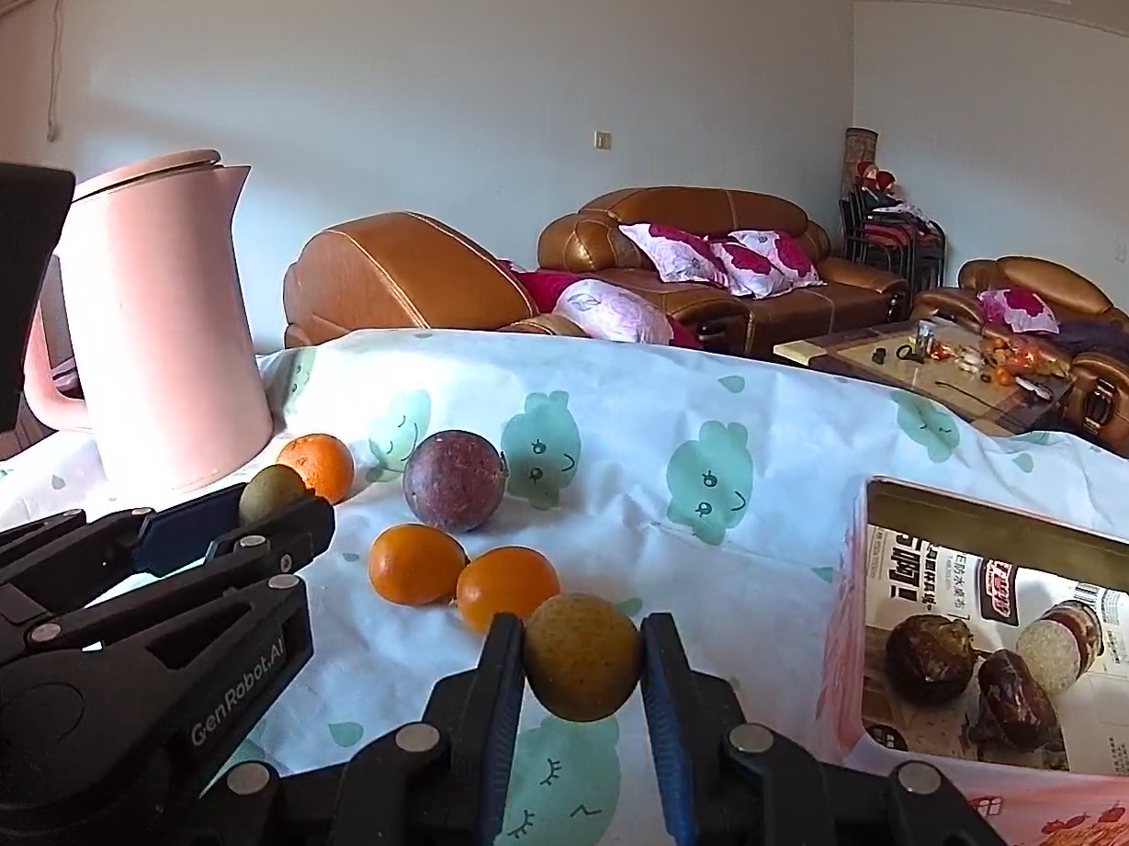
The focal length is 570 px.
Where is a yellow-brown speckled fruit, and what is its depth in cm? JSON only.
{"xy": [582, 649], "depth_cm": 10.8}
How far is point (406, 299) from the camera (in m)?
1.081
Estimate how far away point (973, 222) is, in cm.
301.0
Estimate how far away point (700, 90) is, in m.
2.620
